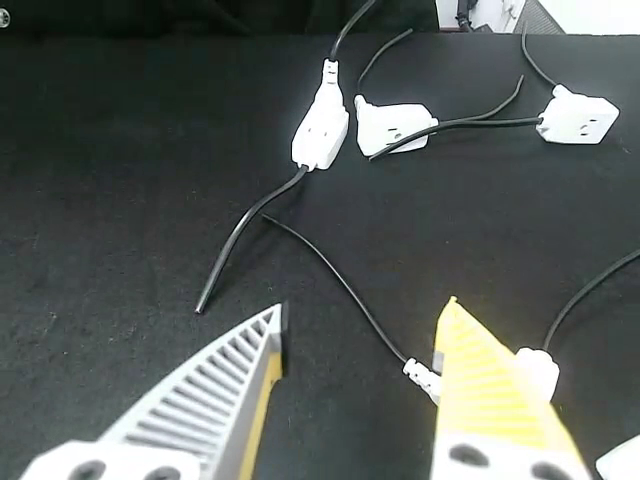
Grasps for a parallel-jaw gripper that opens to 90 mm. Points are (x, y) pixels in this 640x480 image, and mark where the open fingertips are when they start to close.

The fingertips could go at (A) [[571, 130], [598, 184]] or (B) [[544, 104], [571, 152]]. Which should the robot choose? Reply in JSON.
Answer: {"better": "B", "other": "finger_hits_object"}

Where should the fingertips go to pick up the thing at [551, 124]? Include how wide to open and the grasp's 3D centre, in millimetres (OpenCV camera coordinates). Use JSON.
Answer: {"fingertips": [[541, 107], [561, 148]], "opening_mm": 44, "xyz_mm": [178, -79, 336]}

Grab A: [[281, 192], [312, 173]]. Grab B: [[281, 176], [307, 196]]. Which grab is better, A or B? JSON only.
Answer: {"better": "B", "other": "too_narrow"}

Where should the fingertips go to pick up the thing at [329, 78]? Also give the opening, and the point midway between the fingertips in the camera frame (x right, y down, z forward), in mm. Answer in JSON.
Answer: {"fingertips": [[262, 194], [301, 210]], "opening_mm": 28, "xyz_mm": [-17, -21, 291]}

